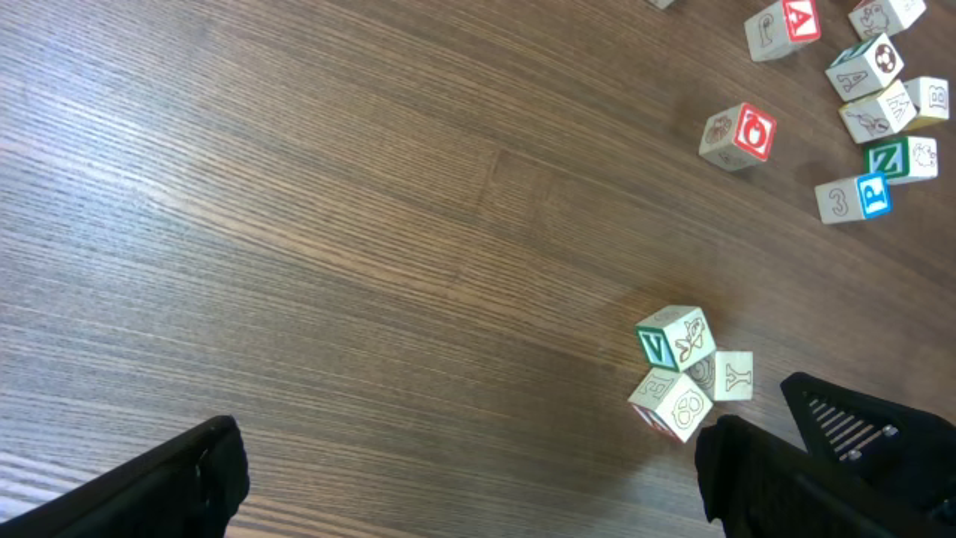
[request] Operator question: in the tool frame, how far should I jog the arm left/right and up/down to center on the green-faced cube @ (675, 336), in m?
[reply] right 0.116 metres, down 0.088 metres
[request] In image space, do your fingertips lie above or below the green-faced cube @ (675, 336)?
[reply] below
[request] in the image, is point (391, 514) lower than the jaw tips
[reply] yes
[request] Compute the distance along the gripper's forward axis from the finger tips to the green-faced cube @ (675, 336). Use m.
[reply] roughly 0.167 metres
